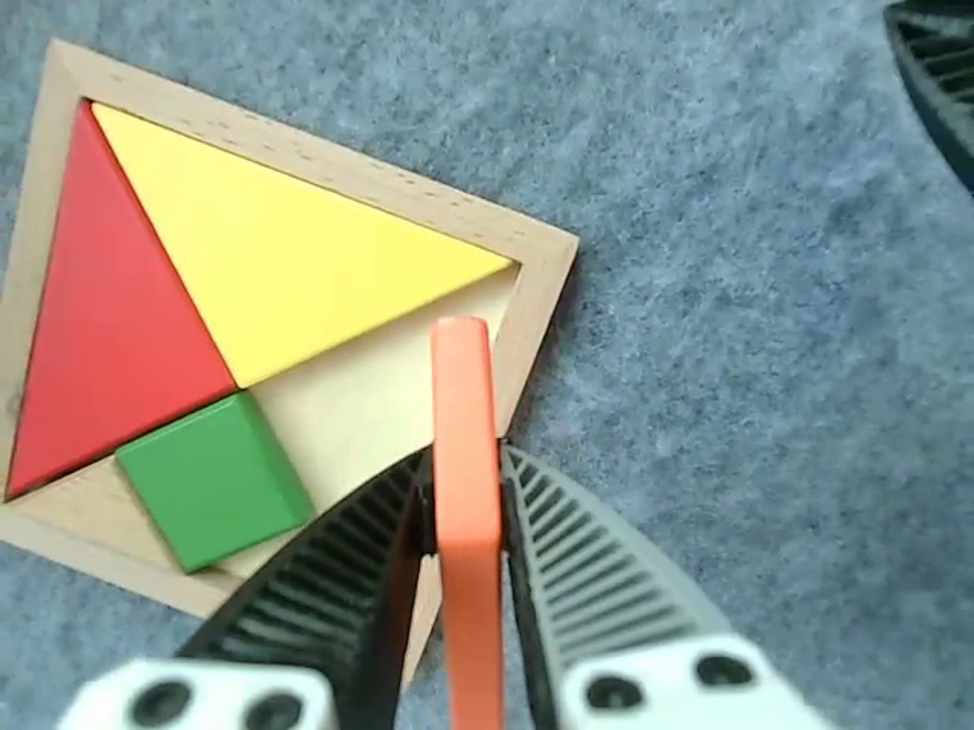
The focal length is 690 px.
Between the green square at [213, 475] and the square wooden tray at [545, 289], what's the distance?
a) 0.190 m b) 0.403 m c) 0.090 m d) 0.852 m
c) 0.090 m
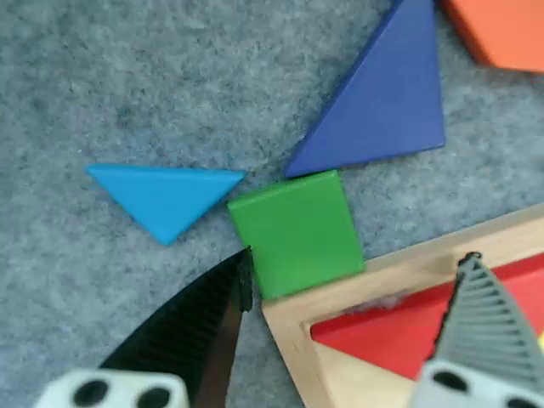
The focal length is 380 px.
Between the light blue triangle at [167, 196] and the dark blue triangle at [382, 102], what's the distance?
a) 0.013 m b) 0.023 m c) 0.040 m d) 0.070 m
d) 0.070 m
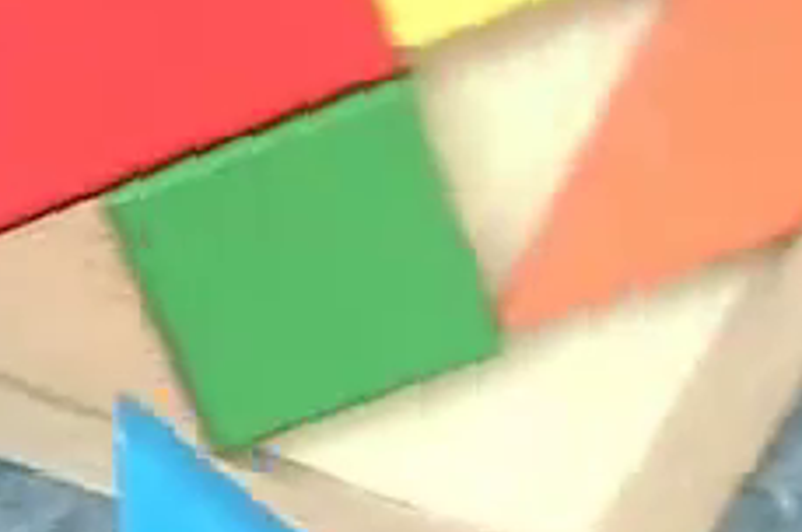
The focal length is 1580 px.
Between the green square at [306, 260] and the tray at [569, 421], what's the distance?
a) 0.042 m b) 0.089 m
a) 0.042 m
